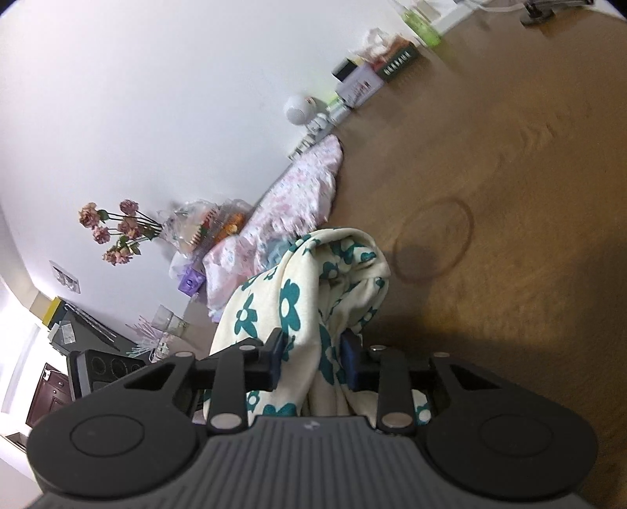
Compute the depth of pixel (514, 363) in camera coordinates. Round it. Write numbers in words.
Answer:
Five inches
whats closer to the camera pixel (407, 142) or pixel (537, 216)
Answer:
Pixel (537, 216)
What distance is pixel (146, 198) from the camera at? Round it. Write numbers in words.
Answer:
Forty-one inches
Checking: how far is pixel (254, 48) from my camera right now? Round it. Write numbers in words.
Answer:
Twenty-three inches
I'm trying to tell which is farther from the camera, pixel (74, 201) or pixel (425, 168).
Answer:
Pixel (74, 201)
Quick check: how far is pixel (537, 216) from pixel (407, 142)? Round it. Write numbers in words.
Answer:
Nine inches
